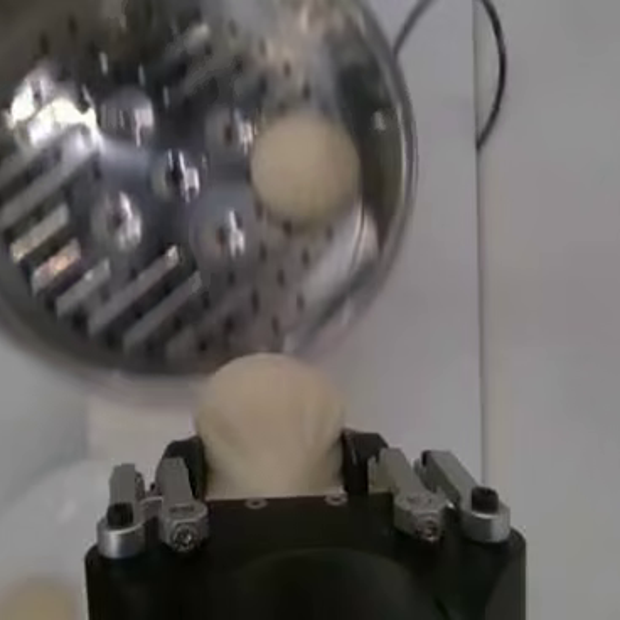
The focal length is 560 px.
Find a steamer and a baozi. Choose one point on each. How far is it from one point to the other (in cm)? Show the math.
Steamer: at (149, 171), depth ≈ 38.2 cm
Baozi: at (307, 162), depth ≈ 36.7 cm
Difference in the image plane ≈ 10.7 cm
Depth difference = 38.2 − 36.7 = 1.5 cm
Straight-line distance = √(difference in the image plane² + depth difference²) = √(10.7² + 1.5²) = 10.8 cm
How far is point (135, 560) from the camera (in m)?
0.143
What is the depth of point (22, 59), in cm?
35.8
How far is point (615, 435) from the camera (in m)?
0.615
